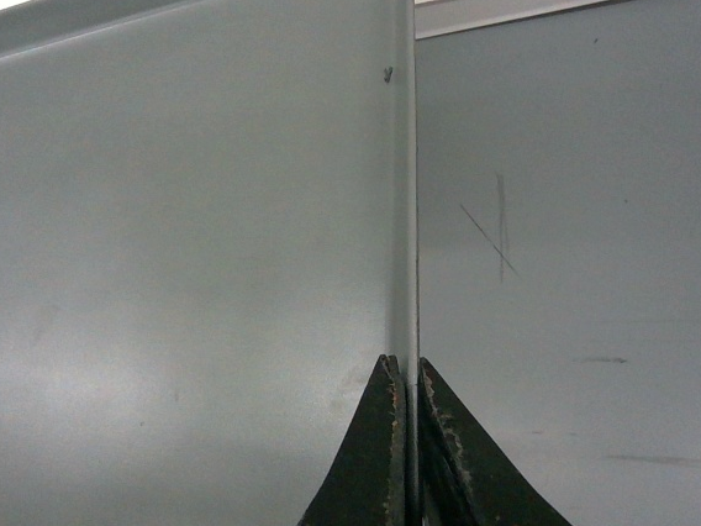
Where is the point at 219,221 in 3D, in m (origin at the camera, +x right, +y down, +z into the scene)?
(-0.038, -0.012, 0.141)

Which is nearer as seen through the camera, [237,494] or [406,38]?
[237,494]

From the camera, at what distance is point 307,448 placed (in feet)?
0.345

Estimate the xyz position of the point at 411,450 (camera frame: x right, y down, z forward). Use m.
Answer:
(0.011, 0.033, 0.088)

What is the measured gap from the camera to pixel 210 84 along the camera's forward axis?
0.171 metres

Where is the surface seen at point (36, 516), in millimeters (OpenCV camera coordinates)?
(-76, 62, 120)

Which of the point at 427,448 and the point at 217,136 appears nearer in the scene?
the point at 427,448

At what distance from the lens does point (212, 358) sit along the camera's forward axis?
4.82 inches

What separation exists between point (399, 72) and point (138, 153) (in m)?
0.090

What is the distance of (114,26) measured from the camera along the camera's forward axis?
20.0 centimetres

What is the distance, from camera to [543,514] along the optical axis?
6.3cm

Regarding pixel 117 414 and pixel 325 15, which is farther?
pixel 325 15

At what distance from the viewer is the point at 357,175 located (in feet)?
0.433

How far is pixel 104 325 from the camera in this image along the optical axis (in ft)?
0.451

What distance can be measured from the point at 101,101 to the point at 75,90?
0.020m

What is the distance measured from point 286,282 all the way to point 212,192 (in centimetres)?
4.2

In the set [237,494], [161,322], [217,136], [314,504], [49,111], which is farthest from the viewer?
[49,111]

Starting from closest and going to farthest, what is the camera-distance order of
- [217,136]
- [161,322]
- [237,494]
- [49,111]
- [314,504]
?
[314,504], [237,494], [161,322], [217,136], [49,111]

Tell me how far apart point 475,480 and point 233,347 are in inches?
2.83

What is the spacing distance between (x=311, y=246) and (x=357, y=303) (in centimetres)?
2.1

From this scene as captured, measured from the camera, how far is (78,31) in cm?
20.5

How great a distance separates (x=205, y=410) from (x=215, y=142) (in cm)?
8.4

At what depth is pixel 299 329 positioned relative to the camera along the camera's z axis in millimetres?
118
